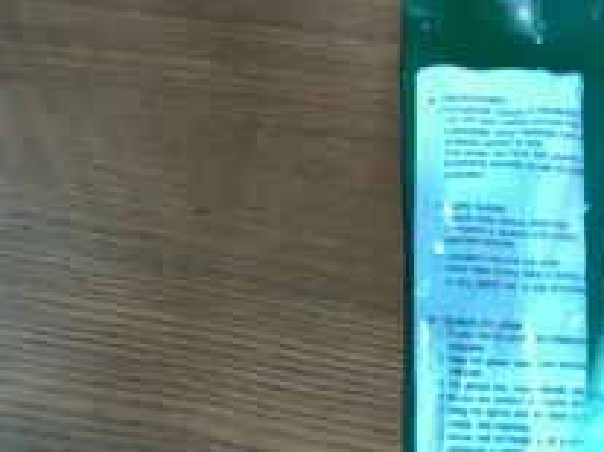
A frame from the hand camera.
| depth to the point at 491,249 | 27.2 centimeters. |
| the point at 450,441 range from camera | 25.8 centimeters. |
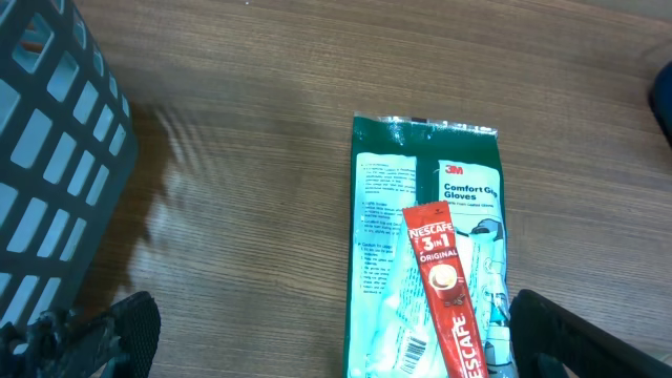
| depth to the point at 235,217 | 27.4 centimeters. |
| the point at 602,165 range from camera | 33.1 centimeters. |
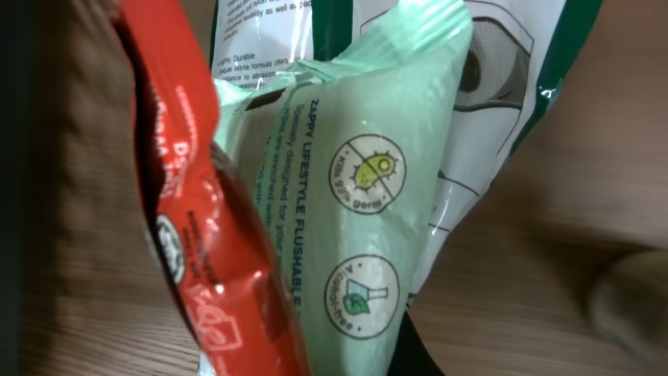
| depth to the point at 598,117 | 20.7 centimeters. |
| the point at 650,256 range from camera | 21.2 centimeters. |
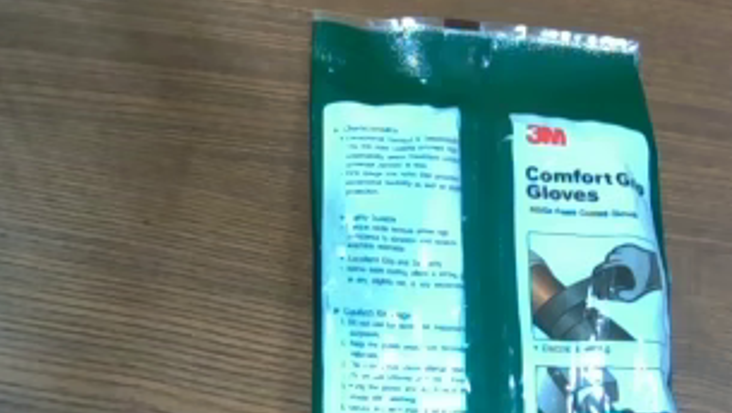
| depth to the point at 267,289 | 27.8 centimeters. |
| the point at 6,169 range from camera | 26.9 centimeters. |
